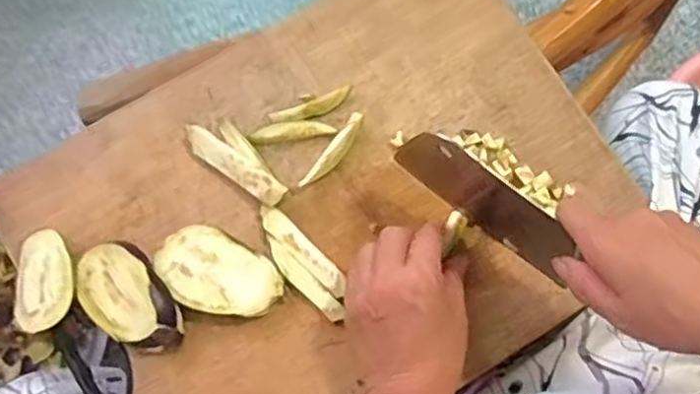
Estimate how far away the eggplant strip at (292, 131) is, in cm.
47.3
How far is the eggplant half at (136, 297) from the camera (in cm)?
43.9
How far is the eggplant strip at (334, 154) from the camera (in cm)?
47.0
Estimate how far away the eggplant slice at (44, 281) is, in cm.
44.3
